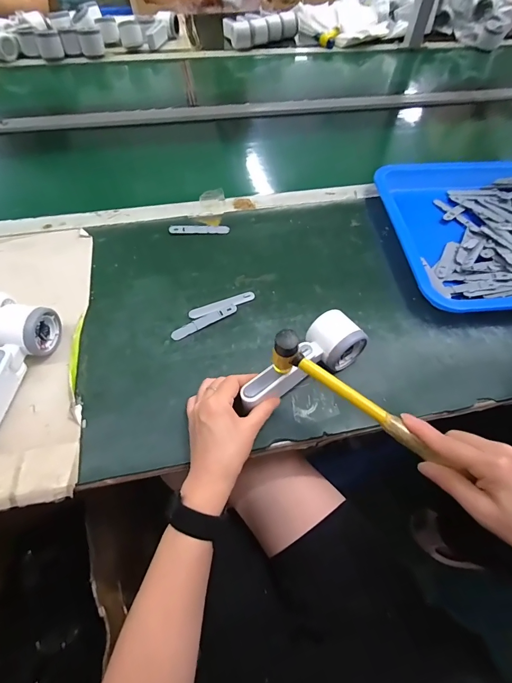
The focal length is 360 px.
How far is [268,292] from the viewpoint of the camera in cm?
52.5

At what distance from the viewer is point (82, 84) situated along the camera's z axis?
1.020m

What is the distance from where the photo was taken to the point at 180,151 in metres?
0.979

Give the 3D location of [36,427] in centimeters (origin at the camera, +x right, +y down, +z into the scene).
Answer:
(-24.4, 9.5, 40.2)

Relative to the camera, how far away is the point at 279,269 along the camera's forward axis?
1.795 feet

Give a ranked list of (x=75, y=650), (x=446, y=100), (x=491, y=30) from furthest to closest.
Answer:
1. (x=491, y=30)
2. (x=446, y=100)
3. (x=75, y=650)

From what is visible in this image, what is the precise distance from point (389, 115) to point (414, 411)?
1174mm

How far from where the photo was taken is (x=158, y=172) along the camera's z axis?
0.968 metres

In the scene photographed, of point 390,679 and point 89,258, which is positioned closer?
point 390,679

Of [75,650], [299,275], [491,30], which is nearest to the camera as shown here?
[299,275]

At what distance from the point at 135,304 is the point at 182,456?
22.5 centimetres

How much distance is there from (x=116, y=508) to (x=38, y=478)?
0.872 feet

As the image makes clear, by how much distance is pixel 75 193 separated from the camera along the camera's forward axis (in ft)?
2.906

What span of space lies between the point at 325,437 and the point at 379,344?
14.7 centimetres

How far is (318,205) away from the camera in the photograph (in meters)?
0.634

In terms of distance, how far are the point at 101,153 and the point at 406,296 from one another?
2.619 ft

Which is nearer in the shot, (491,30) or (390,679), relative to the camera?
(390,679)

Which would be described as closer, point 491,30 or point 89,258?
point 89,258

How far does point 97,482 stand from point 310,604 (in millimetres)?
269

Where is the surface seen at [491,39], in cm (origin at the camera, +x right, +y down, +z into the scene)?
(70.0, -89.7, 107.9)

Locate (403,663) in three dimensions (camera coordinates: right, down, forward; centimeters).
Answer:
(14.7, 32.1, 36.2)

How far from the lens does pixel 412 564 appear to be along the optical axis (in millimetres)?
916

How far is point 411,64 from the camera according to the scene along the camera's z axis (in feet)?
3.532
